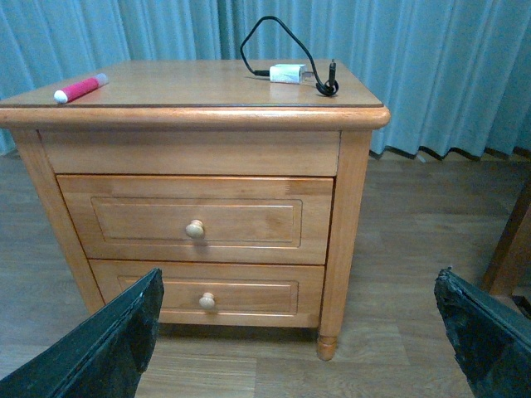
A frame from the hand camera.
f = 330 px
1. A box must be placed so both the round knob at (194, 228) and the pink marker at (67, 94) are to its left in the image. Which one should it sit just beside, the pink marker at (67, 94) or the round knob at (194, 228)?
The round knob
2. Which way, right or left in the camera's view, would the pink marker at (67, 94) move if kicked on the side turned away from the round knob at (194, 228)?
Right
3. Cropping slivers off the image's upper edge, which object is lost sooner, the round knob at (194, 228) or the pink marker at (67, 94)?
The pink marker
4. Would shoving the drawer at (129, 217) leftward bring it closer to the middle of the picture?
No
